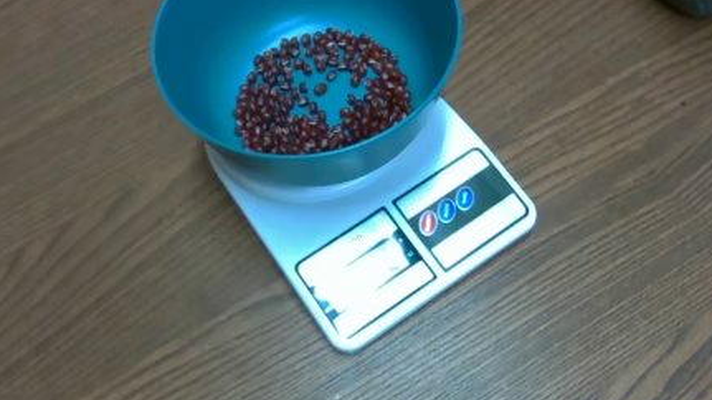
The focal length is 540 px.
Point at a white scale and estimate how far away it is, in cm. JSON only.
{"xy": [375, 240], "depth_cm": 32.8}
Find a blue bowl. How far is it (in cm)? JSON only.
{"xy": [232, 9], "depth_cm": 33.5}
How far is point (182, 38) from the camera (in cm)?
30.7
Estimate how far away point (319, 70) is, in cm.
34.8
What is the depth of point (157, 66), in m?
0.281
